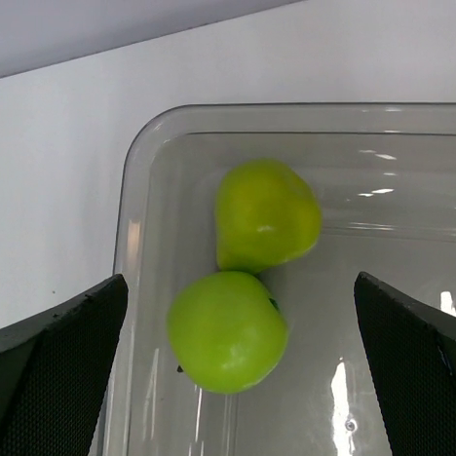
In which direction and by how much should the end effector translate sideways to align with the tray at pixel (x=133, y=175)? left: 6.6 cm
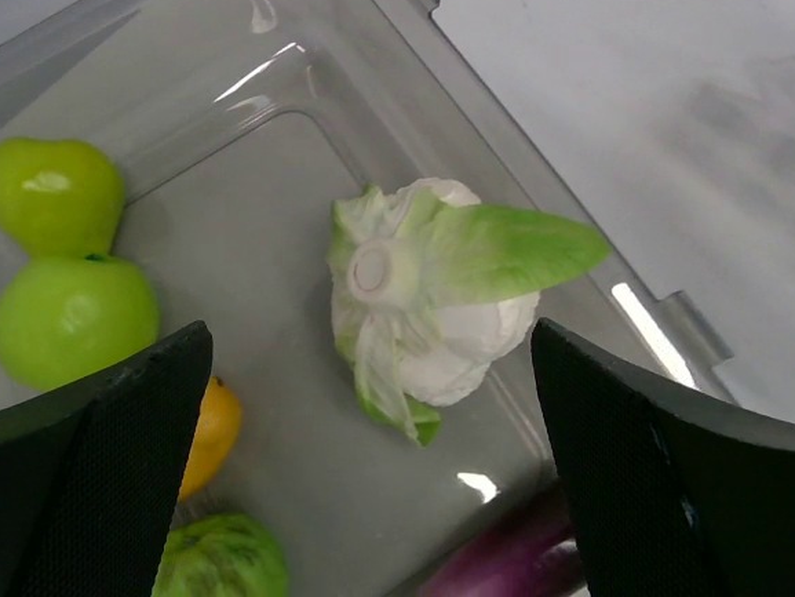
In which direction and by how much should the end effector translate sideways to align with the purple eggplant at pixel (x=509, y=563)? right: 6.7 cm
